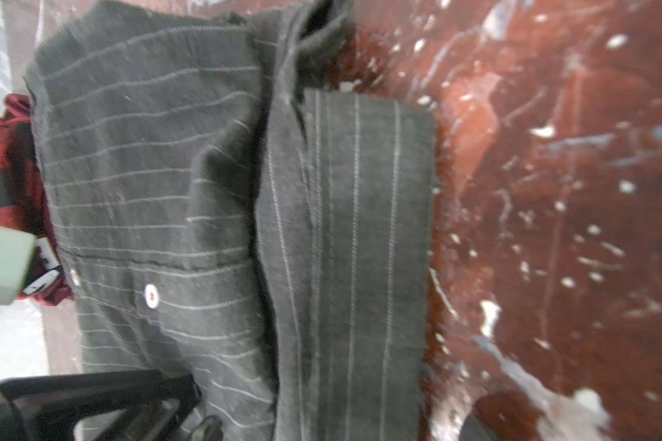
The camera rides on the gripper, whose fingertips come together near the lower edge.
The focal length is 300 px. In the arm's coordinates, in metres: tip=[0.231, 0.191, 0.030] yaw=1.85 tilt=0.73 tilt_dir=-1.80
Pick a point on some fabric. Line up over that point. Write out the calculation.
Fabric: at (238, 186)
Where the gripper would land: (349, 417)
Error right in the picture: about -0.046 m
Error up in the picture: about 0.073 m
Picture right, in the arm's axes = (cos(yaw), sin(yaw)) = (cos(1.85), sin(1.85)) = (-0.276, 0.961)
Picture up, in the arm's axes = (-sin(yaw), cos(yaw)) = (-0.961, -0.276)
Move = error right * picture right + error up * picture up = -0.046 * (-0.276, 0.961) + 0.073 * (-0.961, -0.276) = (-0.057, -0.064) m
New position = tip + move = (0.231, 0.191) + (-0.057, -0.064) = (0.174, 0.127) m
Distance to move = sqrt((-0.057)^2 + (-0.064)^2) = 0.086 m
Lined up before moving (within 0.02 m)? 0.086 >= 0.02, so no
